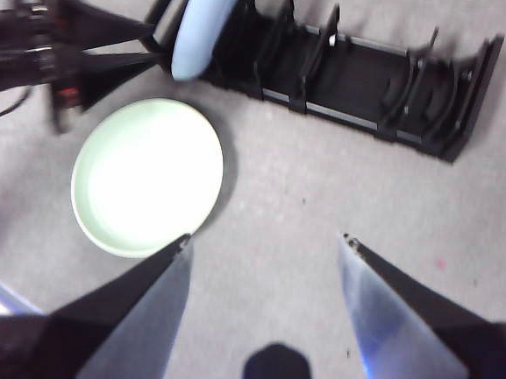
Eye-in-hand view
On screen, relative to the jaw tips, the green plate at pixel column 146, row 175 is higher.
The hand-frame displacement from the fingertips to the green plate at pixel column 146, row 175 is 6.4 inches left, 4.9 inches down and 14.8 inches forward.
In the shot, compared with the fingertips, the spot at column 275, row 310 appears lower.
